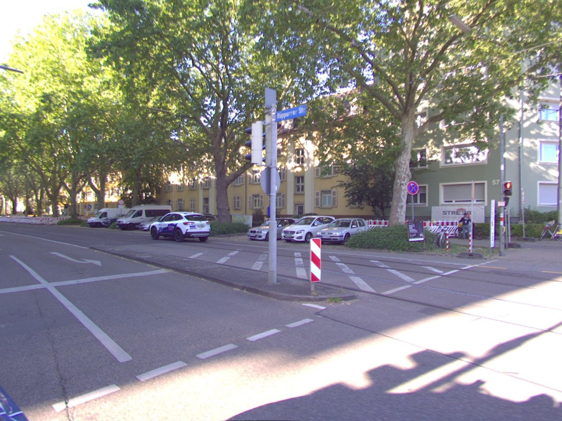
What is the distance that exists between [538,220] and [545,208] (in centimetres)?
419

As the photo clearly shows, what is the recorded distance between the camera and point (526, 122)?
82.1 feet

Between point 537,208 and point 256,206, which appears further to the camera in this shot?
point 256,206

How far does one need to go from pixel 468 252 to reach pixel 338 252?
562 centimetres

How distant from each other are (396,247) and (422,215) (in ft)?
44.4

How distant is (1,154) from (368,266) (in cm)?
5595

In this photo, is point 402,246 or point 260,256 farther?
point 402,246

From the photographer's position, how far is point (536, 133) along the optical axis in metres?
25.2

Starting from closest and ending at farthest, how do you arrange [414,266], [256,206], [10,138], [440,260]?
[414,266]
[440,260]
[256,206]
[10,138]

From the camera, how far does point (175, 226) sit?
754 inches

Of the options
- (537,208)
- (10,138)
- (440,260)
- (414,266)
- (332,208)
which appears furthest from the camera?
(10,138)

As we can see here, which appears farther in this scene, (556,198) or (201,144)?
(201,144)

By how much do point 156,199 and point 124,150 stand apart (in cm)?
2626

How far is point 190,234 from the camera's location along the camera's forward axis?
18.3 meters

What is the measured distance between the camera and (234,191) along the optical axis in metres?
44.8

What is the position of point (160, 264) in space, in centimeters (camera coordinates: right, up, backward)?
(-362, -157, -1040)

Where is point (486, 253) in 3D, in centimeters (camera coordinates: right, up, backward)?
(888, -182, -1562)

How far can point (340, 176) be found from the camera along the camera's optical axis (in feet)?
112

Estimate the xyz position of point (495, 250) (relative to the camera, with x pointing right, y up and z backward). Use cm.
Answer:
(1003, -183, -1693)

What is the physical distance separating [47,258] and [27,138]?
142 ft

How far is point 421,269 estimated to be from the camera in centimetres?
1027

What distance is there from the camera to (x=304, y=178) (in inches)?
1450

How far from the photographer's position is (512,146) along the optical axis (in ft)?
80.9
